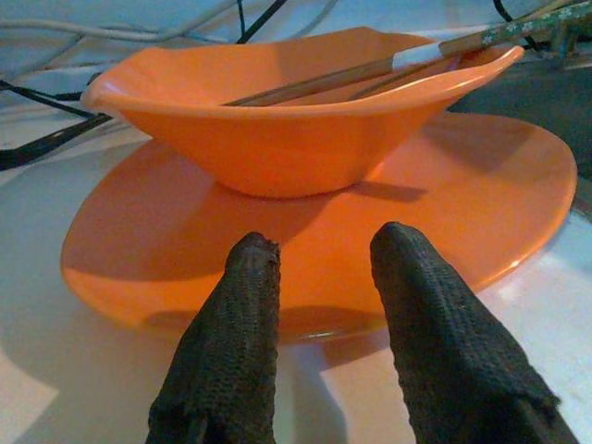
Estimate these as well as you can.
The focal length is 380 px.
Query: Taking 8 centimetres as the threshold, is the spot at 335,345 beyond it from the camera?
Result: yes
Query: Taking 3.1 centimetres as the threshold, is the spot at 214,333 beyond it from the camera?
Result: yes
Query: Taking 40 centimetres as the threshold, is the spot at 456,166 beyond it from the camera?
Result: no
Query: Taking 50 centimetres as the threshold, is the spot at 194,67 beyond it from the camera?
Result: no
